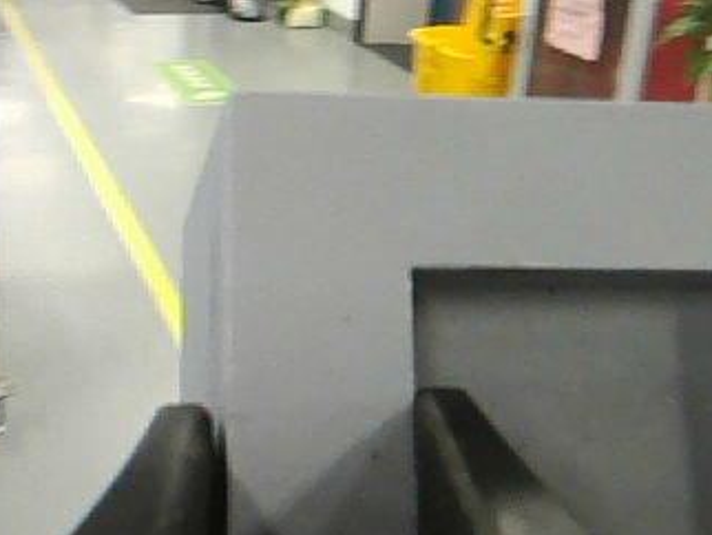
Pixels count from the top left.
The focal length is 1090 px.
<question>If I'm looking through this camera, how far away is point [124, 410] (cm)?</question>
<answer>I'd say 212.2 cm.</answer>
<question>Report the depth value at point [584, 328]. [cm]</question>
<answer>Roughly 12.8 cm from the viewpoint.</answer>
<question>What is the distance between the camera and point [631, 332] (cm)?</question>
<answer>Depth: 12.9 cm.</answer>
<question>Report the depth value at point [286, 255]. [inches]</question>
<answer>It's 4.4 in away.</answer>
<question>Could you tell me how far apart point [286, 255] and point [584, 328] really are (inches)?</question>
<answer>Looks like 1.5 in.</answer>
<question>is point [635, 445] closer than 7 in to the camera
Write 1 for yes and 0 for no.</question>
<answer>1</answer>
